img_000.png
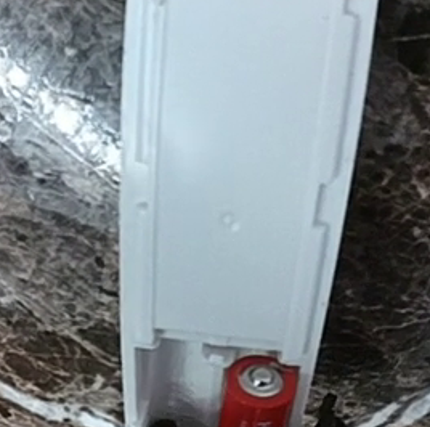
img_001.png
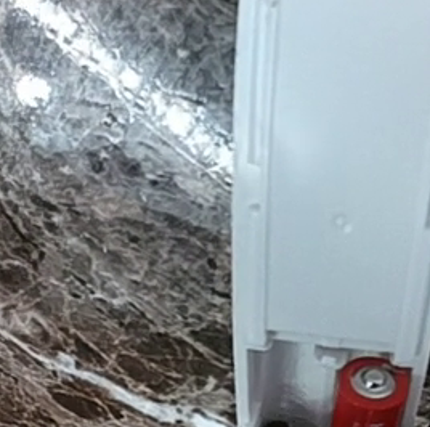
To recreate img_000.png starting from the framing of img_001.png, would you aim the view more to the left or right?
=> right
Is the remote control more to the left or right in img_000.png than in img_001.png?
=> left
